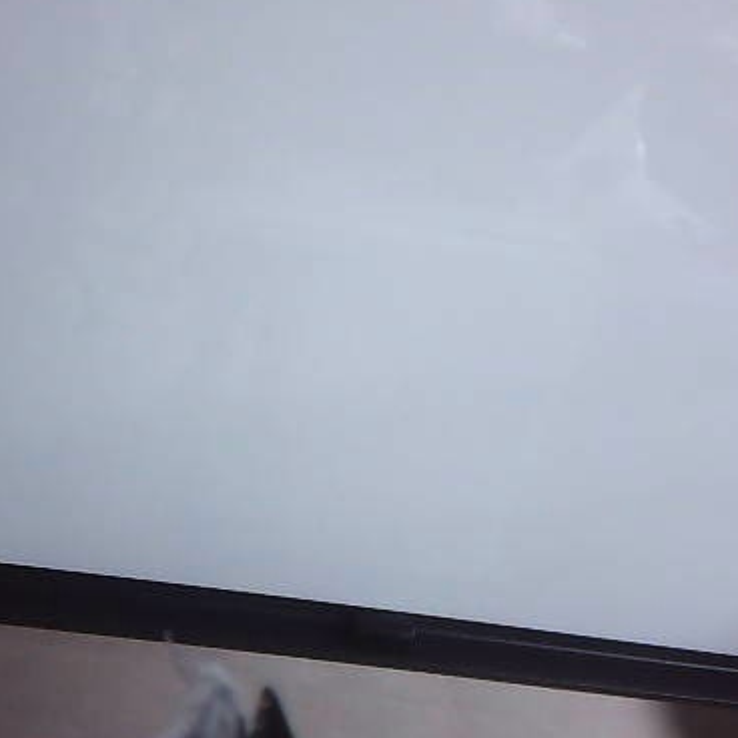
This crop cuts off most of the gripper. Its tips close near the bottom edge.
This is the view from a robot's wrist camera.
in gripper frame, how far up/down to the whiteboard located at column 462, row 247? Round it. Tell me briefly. Shift 7 centimetres down.
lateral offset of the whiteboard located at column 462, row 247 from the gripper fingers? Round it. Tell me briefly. About 7 centimetres to the right, I think.
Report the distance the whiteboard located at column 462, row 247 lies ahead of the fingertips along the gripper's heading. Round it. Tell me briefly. Approximately 32 centimetres.
